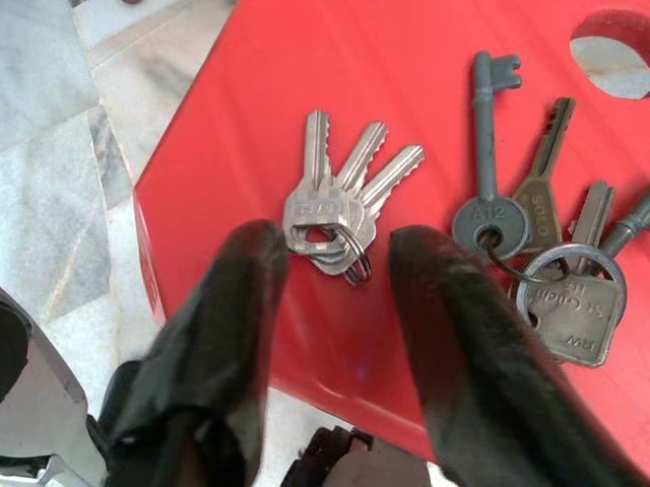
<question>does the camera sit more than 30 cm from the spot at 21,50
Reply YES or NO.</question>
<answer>YES</answer>
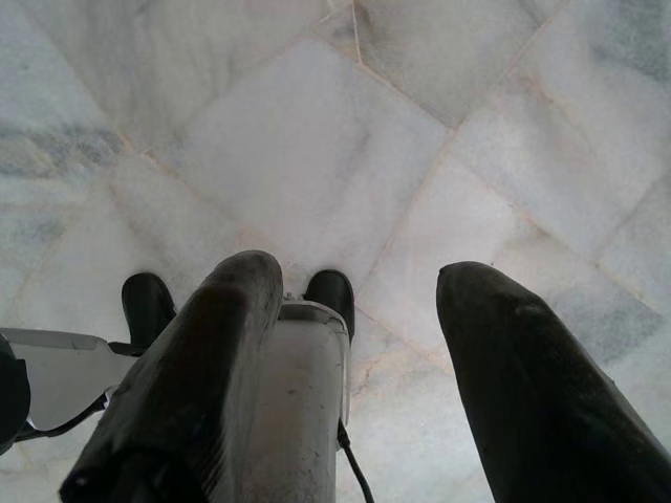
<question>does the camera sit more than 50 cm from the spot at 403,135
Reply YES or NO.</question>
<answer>YES</answer>
